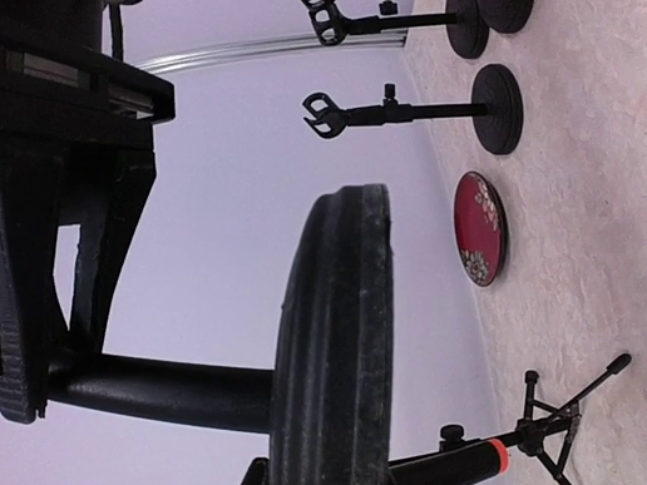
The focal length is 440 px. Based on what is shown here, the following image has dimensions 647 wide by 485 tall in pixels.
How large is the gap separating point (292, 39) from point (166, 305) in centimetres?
59.8

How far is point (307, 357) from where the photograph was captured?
6.0cm

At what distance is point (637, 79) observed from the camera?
10.26 inches

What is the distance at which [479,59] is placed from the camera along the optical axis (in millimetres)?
529

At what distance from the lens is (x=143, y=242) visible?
73.2 centimetres

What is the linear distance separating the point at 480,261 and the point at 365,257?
0.586 m

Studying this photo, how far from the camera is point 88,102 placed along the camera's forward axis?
0.100 metres

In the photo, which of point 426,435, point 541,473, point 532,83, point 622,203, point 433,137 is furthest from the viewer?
point 433,137

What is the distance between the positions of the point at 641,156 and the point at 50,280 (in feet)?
1.200

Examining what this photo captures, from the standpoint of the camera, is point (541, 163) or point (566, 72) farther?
point (541, 163)

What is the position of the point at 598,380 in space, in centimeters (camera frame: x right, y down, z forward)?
(23.8, 11.6, 31.9)

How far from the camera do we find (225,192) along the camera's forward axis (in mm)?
765

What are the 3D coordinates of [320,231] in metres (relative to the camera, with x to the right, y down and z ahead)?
(-0.001, -0.002, 0.072)

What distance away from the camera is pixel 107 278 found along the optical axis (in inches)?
4.78

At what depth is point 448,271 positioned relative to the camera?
71.0 cm

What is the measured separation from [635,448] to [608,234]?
190 millimetres

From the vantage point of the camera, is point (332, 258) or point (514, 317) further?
point (514, 317)

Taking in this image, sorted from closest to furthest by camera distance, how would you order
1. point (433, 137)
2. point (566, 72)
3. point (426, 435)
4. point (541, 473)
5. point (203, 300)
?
point (566, 72), point (541, 473), point (426, 435), point (203, 300), point (433, 137)

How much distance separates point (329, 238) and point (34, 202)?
0.069 metres

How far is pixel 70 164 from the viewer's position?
0.117 metres

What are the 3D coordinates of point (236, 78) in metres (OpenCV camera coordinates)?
(-0.177, -0.339, 0.860)

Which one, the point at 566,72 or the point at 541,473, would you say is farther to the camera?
the point at 541,473

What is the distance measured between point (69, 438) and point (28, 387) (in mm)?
683
